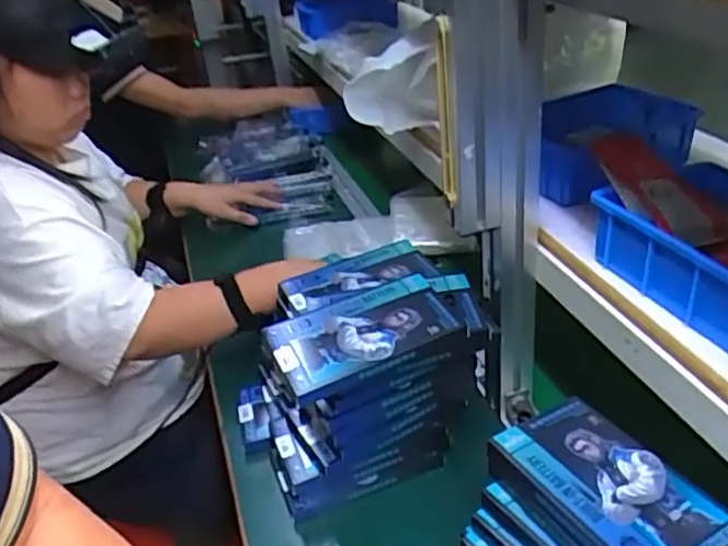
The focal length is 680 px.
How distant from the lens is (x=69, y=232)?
0.808m

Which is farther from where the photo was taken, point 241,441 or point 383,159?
point 383,159

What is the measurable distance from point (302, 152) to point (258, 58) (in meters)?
0.495

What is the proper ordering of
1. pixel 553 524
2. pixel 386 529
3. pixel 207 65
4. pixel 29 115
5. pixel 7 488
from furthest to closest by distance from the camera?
1. pixel 207 65
2. pixel 29 115
3. pixel 386 529
4. pixel 553 524
5. pixel 7 488

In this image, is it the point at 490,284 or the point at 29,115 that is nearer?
the point at 490,284

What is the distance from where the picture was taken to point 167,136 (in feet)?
4.670

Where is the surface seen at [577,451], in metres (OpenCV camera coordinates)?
(0.163, 0.136, 0.511)

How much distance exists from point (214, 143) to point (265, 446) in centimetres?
82.6

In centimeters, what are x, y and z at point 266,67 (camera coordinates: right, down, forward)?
(-22.3, -47.4, 157.4)

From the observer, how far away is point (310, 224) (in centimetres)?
114.0

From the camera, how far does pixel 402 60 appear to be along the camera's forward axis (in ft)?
2.854

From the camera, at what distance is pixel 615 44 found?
3.180 ft

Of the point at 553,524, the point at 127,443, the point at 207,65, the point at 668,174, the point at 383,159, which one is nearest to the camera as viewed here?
the point at 553,524

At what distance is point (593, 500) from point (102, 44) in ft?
2.501

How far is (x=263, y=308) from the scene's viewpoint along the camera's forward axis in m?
0.827

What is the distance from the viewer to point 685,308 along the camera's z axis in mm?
506

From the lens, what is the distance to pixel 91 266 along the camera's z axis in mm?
796

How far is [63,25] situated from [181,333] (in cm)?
39.3

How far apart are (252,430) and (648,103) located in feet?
1.901

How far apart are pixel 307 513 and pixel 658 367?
359 millimetres

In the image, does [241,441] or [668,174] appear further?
[241,441]

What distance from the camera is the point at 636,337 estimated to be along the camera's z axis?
1.736ft

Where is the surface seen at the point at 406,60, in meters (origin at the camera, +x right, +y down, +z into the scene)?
(0.053, -0.267, 0.850)
